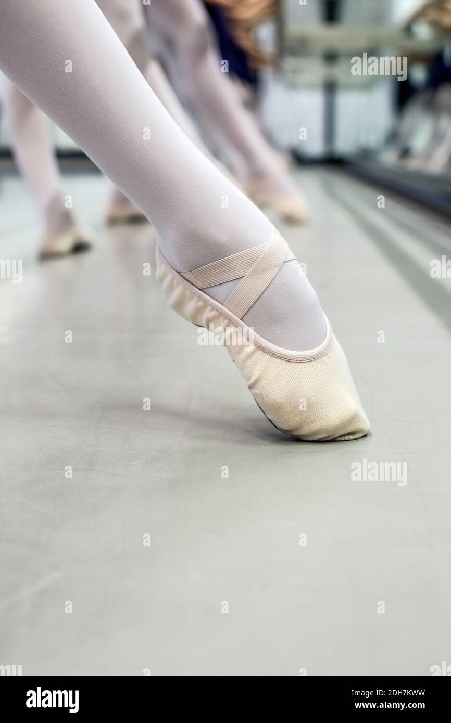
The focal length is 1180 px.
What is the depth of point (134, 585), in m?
0.690
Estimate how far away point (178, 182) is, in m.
0.865
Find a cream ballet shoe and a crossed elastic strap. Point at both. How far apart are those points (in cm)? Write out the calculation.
Cream ballet shoe: at (266, 364), depth ≈ 88.0 cm
Crossed elastic strap: at (247, 269), depth ≈ 87.6 cm
Offset across the image ≈ 7.3 cm
Depth offset = 88.0 - 87.6 = 0.4 cm
Straight-line distance = √(offset across the image² + depth offset²) = √(7.3² + 0.4²) = 7.3 cm
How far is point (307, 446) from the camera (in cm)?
87.7
